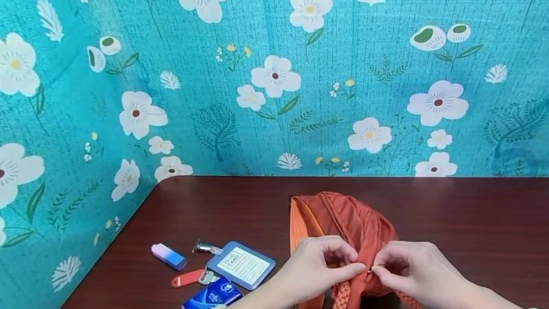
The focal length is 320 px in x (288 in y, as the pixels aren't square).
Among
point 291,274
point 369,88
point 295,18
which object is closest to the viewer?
point 291,274

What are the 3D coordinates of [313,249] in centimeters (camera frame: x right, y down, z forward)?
(4.9, 13.2, 40.1)

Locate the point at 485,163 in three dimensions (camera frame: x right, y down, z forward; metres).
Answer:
(0.478, 0.023, 0.671)

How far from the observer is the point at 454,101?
0.597 meters

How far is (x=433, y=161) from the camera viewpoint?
69.4cm

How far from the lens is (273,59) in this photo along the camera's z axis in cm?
58.2

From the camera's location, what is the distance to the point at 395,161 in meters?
0.710

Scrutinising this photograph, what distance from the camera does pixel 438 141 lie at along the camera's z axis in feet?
2.174

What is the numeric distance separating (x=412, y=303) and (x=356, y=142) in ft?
1.253

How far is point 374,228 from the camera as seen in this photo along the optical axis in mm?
460

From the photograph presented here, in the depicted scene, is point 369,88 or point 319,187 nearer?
point 369,88

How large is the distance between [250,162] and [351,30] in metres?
0.397

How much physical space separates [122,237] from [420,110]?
2.182 feet

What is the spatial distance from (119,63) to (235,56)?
22.6 cm

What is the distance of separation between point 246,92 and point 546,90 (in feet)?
1.851

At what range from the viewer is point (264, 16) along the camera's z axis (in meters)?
0.538

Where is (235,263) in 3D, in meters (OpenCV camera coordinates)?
(-0.066, 0.212, 0.586)

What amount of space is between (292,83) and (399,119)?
0.242 m

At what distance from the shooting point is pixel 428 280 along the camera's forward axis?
13.69 inches

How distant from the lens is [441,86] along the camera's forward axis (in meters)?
0.580

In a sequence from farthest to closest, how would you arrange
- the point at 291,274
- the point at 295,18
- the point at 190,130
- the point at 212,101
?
1. the point at 190,130
2. the point at 212,101
3. the point at 295,18
4. the point at 291,274

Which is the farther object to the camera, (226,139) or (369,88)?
(226,139)

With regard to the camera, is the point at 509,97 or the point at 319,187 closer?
the point at 509,97
